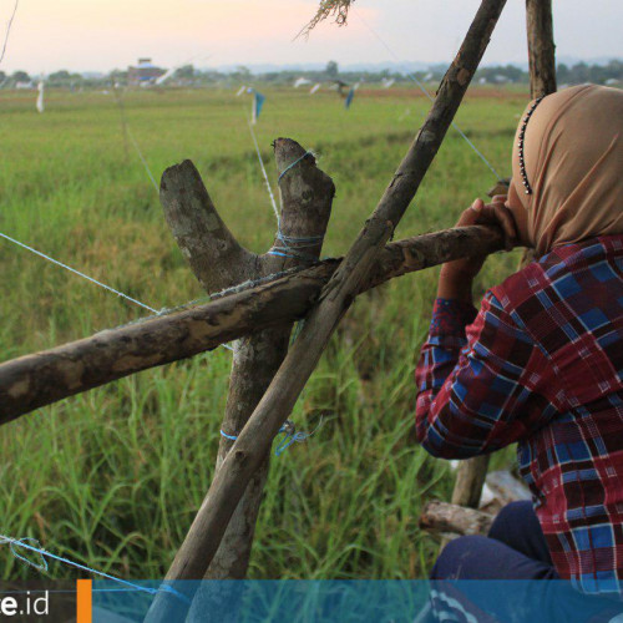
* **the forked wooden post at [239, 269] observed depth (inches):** 50
